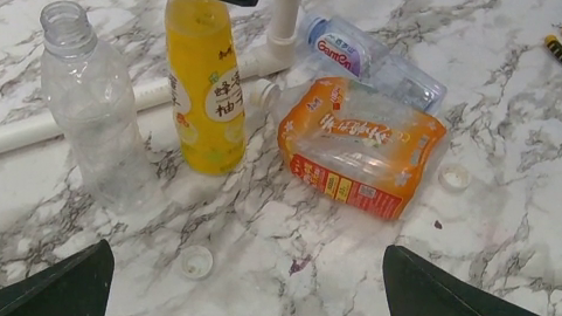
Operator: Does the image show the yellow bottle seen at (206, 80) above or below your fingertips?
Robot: Above
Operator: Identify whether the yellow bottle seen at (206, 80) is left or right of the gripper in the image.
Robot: Left
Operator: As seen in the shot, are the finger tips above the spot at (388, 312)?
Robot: Yes
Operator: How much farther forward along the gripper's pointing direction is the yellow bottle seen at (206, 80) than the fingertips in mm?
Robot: 220 mm
